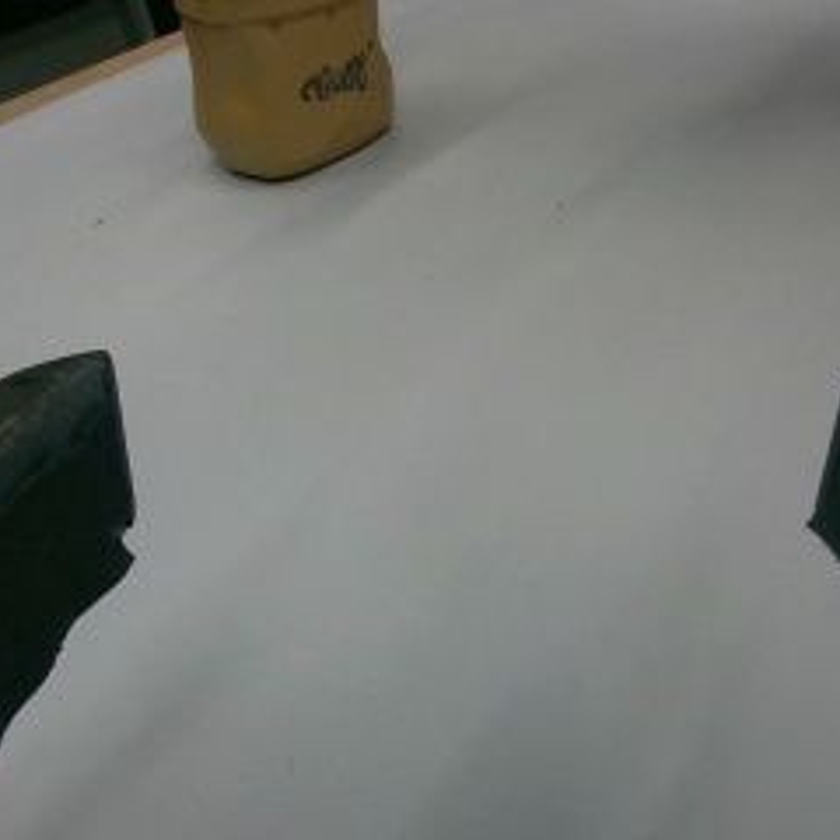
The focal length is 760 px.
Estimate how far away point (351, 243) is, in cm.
26.9
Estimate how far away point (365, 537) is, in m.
0.175
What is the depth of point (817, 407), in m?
0.189
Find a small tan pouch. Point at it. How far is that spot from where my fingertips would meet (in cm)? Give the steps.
Where the fingertips would meet: at (488, 433), depth: about 11.2 cm
Small tan pouch: at (292, 78), depth: about 28.3 cm
Forward = object depth - fingertip depth = 28.3 - 11.2 = 17.1 cm
Right of the fingertips: about -5.8 cm
Down from the fingertips: about -13.0 cm
Total distance = sqrt(forward^2 + right^2 + down^2) = sqrt(17.1^2 + (-5.8)^2 + (-13.0)^2) = 22.2 cm
